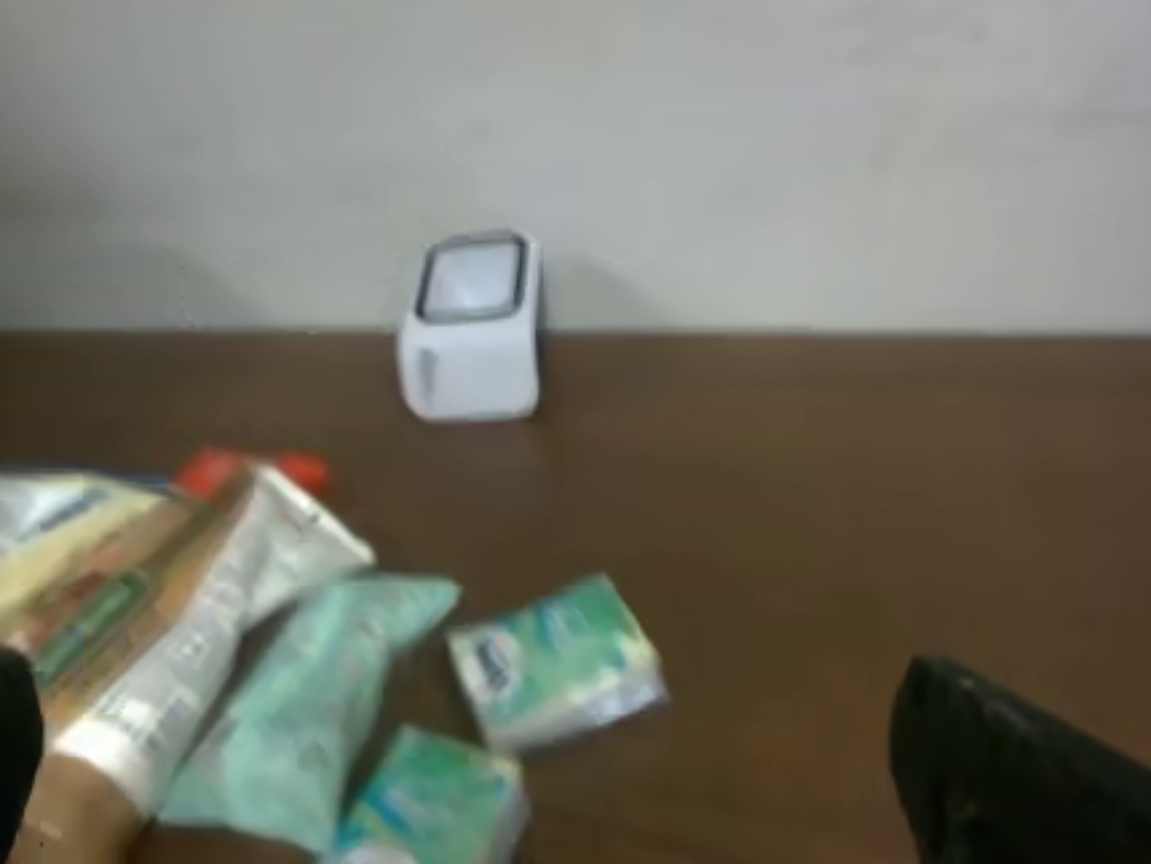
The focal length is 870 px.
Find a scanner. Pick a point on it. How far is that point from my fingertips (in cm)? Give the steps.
Where the fingertips would meet: at (458, 698), depth: about 9.5 cm
Scanner: at (469, 325), depth: about 56.1 cm
Ahead = object depth - fingertip depth = 56.1 - 9.5 = 46.6 cm
Right of the fingertips: about 0.6 cm
Down from the fingertips: about -7.0 cm
Straight-line distance = sqrt(ahead^2 + right^2 + down^2) = sqrt(46.6^2 + 0.6^2 + (-7.0)^2) = 47.1 cm
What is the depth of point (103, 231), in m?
0.81
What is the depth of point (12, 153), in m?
0.81
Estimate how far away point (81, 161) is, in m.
0.78
